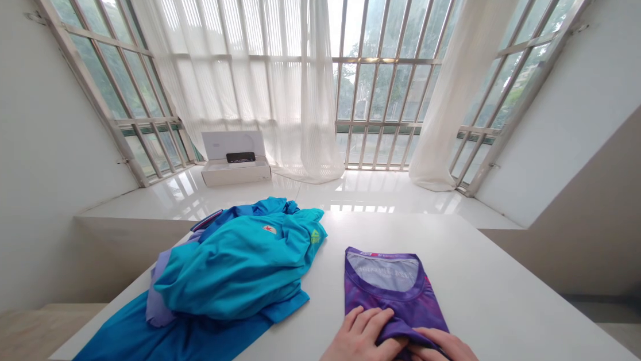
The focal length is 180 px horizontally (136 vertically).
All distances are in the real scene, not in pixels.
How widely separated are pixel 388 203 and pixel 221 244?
4.285ft

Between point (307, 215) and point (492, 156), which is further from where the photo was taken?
point (492, 156)

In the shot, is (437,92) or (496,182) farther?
(437,92)

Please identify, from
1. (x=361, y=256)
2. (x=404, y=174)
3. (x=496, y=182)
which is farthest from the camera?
(x=404, y=174)

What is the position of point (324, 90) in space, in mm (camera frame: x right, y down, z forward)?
(20, -657, 948)

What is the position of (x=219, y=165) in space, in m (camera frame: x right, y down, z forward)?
(-0.626, -0.125, 1.111)

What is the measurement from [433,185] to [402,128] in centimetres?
51.7

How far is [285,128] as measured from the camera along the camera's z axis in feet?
3.562

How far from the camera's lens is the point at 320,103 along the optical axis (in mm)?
991

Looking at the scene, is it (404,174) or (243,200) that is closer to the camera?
(404,174)

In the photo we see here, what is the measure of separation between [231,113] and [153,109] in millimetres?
424

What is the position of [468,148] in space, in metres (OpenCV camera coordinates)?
(0.809, -0.233, 0.945)

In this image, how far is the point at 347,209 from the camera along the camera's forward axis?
1.562 meters

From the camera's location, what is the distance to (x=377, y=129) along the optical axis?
1120 mm

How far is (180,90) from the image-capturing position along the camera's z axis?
0.983 m

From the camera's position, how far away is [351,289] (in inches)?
15.16

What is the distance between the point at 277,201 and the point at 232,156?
2.398ft

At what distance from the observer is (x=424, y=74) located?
0.948m

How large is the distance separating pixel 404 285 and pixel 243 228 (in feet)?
1.280

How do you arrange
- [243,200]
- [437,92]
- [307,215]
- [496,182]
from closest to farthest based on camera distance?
[307,215] < [496,182] < [437,92] < [243,200]

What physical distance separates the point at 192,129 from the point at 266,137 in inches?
18.65

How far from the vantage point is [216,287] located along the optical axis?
0.325 meters

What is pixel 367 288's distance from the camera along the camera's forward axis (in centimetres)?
38.2
